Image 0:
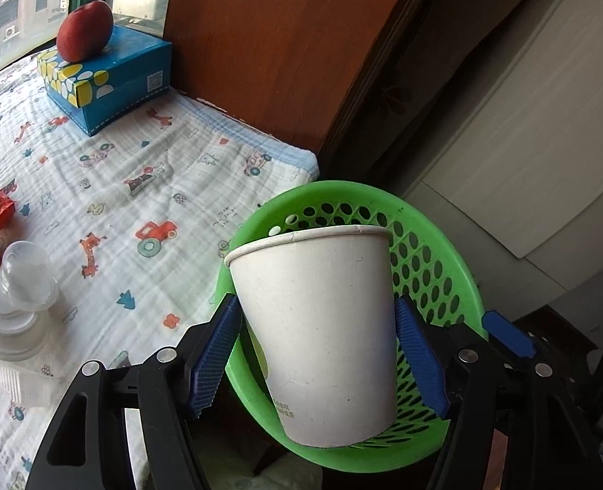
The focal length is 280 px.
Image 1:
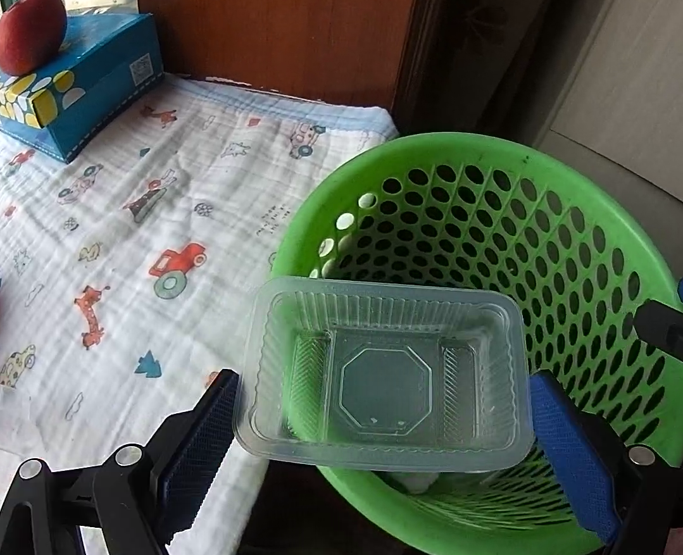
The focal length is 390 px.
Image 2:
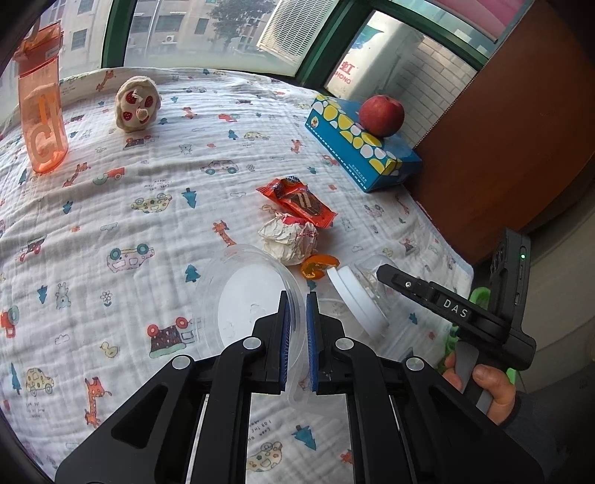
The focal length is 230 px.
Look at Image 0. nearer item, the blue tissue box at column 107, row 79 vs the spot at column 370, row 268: spot at column 370, row 268
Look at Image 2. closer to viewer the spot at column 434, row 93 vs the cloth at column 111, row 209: cloth at column 111, row 209
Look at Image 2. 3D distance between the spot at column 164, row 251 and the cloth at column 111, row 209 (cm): 9.1
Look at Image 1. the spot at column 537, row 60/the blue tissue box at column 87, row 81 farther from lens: spot at column 537, row 60
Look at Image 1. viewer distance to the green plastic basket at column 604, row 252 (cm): 25.1
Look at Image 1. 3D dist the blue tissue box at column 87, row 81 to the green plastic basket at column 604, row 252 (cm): 47.2
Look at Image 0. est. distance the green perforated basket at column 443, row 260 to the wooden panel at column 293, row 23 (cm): 32.1
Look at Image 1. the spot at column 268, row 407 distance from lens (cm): 11.0
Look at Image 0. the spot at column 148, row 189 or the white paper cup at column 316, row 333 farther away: spot at column 148, row 189
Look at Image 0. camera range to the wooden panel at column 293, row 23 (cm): 24.1
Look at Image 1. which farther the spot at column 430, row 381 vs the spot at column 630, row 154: spot at column 630, row 154
